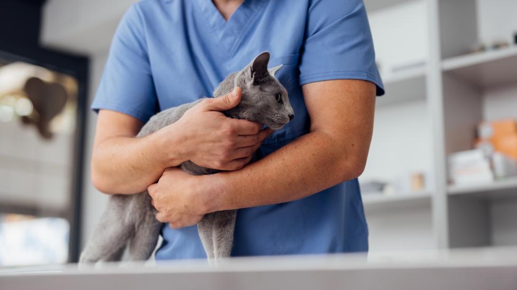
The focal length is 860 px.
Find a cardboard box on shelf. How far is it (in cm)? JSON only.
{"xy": [470, 167], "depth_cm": 292.3}
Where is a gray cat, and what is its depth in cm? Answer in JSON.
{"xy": [215, 224], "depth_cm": 157.5}
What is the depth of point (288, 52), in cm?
161.6
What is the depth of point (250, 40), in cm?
167.3
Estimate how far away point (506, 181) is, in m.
2.831
